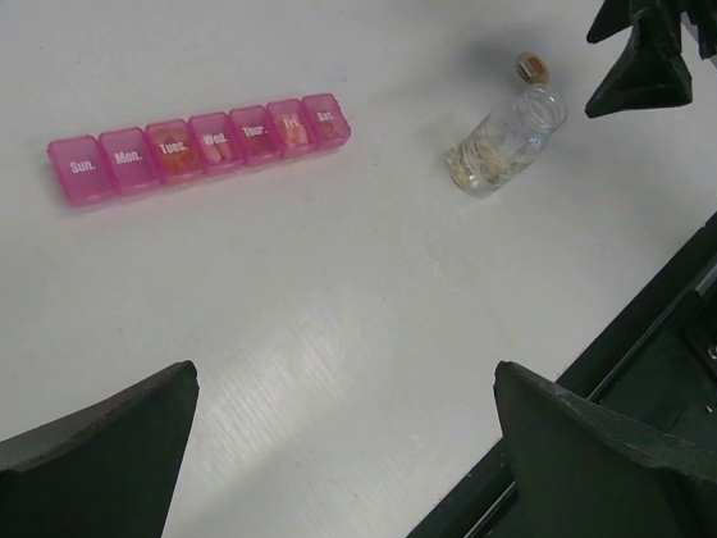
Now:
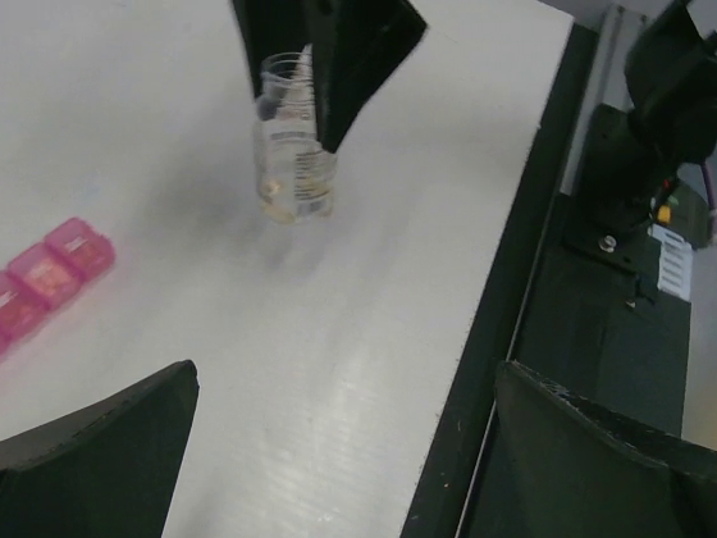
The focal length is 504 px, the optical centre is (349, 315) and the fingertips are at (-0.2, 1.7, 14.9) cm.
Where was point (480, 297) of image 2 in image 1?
[592, 341]
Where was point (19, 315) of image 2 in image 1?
[261, 150]
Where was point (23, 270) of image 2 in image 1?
[276, 115]
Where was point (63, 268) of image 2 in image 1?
[305, 130]
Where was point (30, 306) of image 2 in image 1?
[270, 147]
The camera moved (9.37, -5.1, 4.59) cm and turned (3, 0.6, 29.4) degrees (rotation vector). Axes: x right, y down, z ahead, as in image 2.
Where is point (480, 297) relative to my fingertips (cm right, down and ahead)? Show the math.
In image 1: (592, 341)
Lens distortion: small
Corrected for the turn = (592, 341) rotated by (-3, -0.6, -29.4) degrees = (573, 246)
Disparity in x = 573 − 480 = 93 px
Pixels from centre = 573 − 349 = 224 px
Depth = (focal length × move right − pixels from centre × move ahead) ÷ disparity = (504 × 9.37 − 224 × 4.59) ÷ 93 = (4722.48 − 1028.16) ÷ 93 = 3694.32 ÷ 93 = 39.7 cm
Right of the camera = (x − centre x) × depth ÷ focal length = (480 − 349) × 39.7 ÷ 504 = 10.3 cm
Down from the camera = (y − centre y) × depth ÷ focal length = (297 − 315) × 39.7 ÷ 504 = -1.4 cm
From the fingertips = (right, down, depth) − fingertips = (10.3, -1.4, 39.7) − (-0.2, 1.7, 14.9) = (10.5, -3.1, 24.8) cm
Between the fingers? no
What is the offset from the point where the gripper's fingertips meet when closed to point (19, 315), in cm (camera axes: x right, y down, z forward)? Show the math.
In image 1: (261, 150)
Lens distortion: small
Corrected for the turn = (261, 150) rotated by (-3, -0.6, -29.4) degrees = (194, 242)
Disparity in x = 194 − 19 = 175 px
Pixels from centre = 194 − 349 = -155 px
Depth = (focal length × move right − pixels from centre × move ahead) ÷ disparity = (504 × 9.37 − (-155) × 4.59) ÷ 175 = (4722.48 − (-711.45)) ÷ 175 = 5433.93 ÷ 175 = 31.1 cm
Right of the camera ≈ -20.7 cm
Down from the camera ≈ 0.0 cm
From the fingertips = (right, down, depth) − fingertips = (-20.7, 0.0, 31.1) − (-0.2, 1.7, 14.9) = (-20.5, -1.7, 16.2) cm
Between the fingers? no
